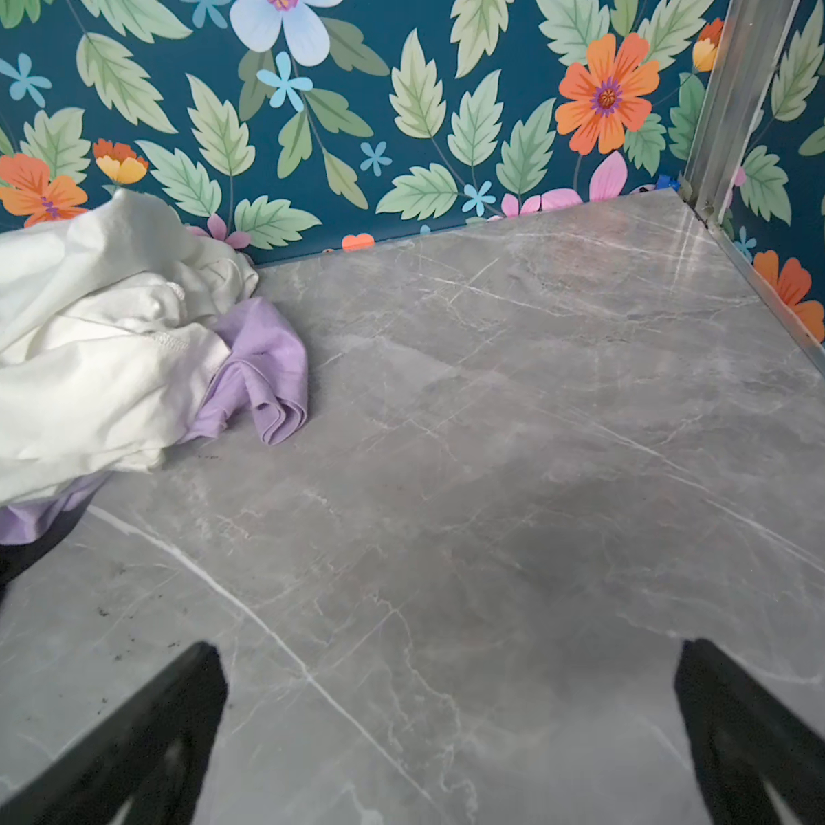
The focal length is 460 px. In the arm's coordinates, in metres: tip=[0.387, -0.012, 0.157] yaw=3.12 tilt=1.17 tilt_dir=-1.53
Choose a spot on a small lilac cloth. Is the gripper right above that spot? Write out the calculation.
Small lilac cloth: at (259, 382)
Where the gripper would land: (488, 744)
Offset right in the image ~ -0.134 m
Offset up in the image ~ 0.181 m
Image right, in the arm's axes = (cos(yaw), sin(yaw)) = (cos(3.12), sin(3.12)) = (-1.000, 0.022)
Image up, in the arm's axes = (-sin(yaw), cos(yaw)) = (-0.022, -1.000)
Move = offset right * image right + offset up * image up = -0.134 * (-1.000, 0.022) + 0.181 * (-0.022, -1.000) = (0.130, -0.184) m
Target = tip + move = (0.387, -0.012) + (0.130, -0.184) = (0.517, -0.196) m
Distance to move = sqrt(0.130**2 + (-0.184)**2) = 0.225 m
Lined up (within 0.02 m)? 0.225 >= 0.02, so no
